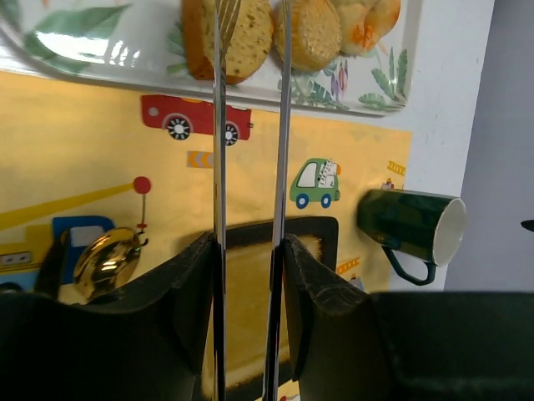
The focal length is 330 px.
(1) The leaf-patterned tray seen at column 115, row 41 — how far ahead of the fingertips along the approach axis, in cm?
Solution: I'd say 14.2 cm.
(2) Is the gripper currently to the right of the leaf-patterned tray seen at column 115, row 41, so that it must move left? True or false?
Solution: True.
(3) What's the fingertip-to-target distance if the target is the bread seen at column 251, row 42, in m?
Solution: It's 0.180 m.
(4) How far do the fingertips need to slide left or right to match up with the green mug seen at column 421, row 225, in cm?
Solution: Probably 18.6 cm to the right.
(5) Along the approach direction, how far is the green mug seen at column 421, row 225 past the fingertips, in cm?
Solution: Something like 13.4 cm.
